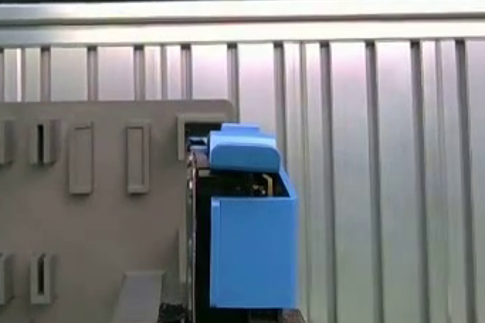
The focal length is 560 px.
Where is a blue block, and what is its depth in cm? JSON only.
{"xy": [253, 230], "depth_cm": 12.2}
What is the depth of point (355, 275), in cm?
47.5
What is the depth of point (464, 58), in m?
0.486
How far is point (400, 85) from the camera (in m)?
0.482
